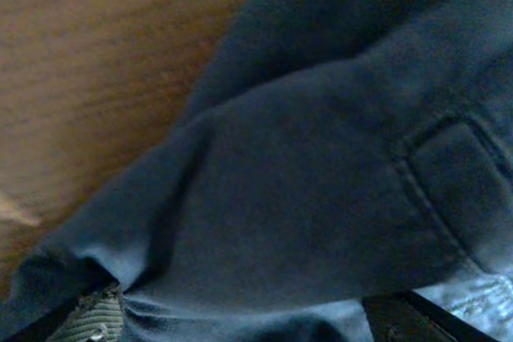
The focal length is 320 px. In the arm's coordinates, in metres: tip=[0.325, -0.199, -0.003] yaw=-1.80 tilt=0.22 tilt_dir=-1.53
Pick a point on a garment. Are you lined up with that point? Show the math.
Garment: pixel (346, 180)
Where the gripper would land: (241, 293)
Gap right in the image ≈ 0.028 m
Gap up in the image ≈ 0.034 m
Image right, in the arm's axes = (cos(yaw), sin(yaw)) = (cos(-1.80), sin(-1.80)) = (-0.227, -0.974)
Image up, in the arm's axes = (-sin(yaw), cos(yaw)) = (0.974, -0.227)
Move = gap right · image right + gap up · image up = 0.028 · (-0.227, -0.974) + 0.034 · (0.974, -0.227) = (0.027, -0.035) m
Target = tip + move = (0.325, -0.199) + (0.027, -0.035) = (0.352, -0.234) m
Length of the move = √(0.027² + (-0.035)²) = 0.044 m
Lined up (within 0.02 m)? 0.044 ≥ 0.02, so no
